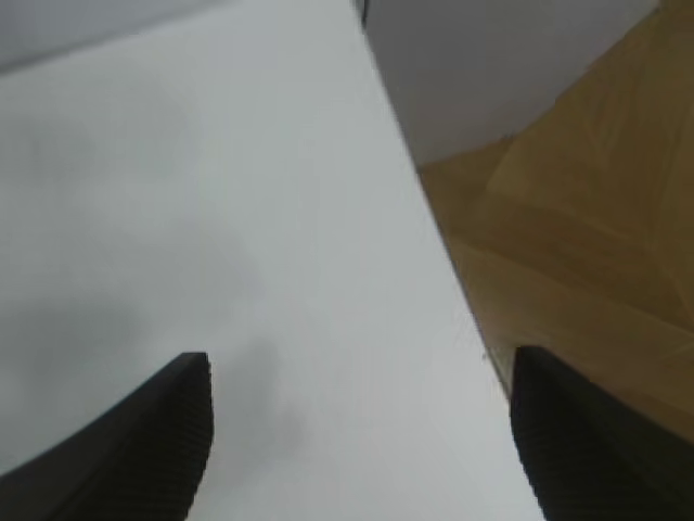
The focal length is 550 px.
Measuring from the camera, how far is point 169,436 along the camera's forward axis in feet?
0.319

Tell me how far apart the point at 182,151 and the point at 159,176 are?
26 mm

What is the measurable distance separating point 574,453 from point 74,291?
0.381m

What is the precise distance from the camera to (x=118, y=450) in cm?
8.0

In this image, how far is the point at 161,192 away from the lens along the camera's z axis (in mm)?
418

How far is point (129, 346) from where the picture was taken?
384 mm

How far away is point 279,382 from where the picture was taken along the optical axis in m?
0.377

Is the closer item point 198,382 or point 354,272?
point 198,382

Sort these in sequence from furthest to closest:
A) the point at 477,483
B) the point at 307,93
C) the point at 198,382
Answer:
the point at 307,93, the point at 477,483, the point at 198,382

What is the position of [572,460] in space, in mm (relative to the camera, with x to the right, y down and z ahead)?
(37, 35, 94)

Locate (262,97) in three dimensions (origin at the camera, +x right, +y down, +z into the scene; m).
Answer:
(-0.070, -0.120, 0.442)

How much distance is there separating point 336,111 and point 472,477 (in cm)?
28.2

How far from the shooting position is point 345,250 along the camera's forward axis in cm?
40.5

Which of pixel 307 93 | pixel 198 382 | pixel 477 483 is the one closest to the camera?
pixel 198 382

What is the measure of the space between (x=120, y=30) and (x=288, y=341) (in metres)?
0.292

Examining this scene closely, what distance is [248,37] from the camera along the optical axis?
0.458 meters

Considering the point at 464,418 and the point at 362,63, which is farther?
the point at 362,63

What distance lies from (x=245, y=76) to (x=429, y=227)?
19.2cm

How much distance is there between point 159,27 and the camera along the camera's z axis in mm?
460

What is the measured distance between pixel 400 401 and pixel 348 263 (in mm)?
102

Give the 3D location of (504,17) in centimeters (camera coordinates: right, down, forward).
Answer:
(17.8, -26.6, 64.8)

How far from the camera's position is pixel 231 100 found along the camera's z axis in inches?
17.36

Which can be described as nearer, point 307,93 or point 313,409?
point 313,409
